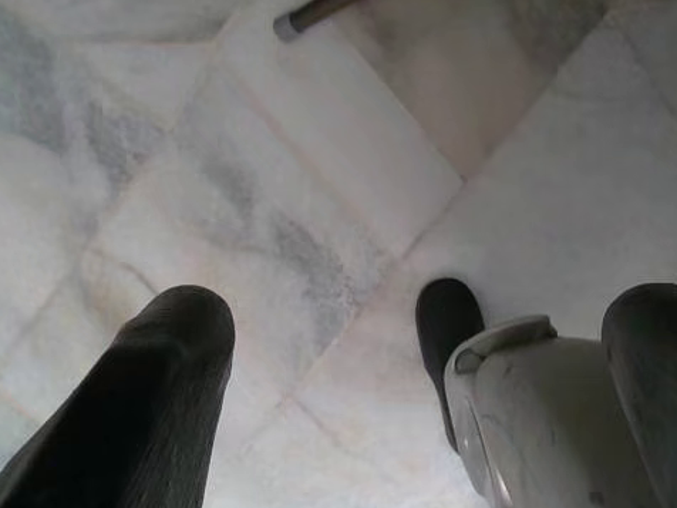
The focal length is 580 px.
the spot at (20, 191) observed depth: 25.5 inches
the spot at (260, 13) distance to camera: 24.3 inches
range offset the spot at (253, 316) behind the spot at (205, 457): 20.9 inches
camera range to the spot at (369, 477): 24.0 inches
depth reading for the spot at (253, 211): 24.4 inches
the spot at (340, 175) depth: 24.0 inches
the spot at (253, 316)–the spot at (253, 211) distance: 4.3 inches
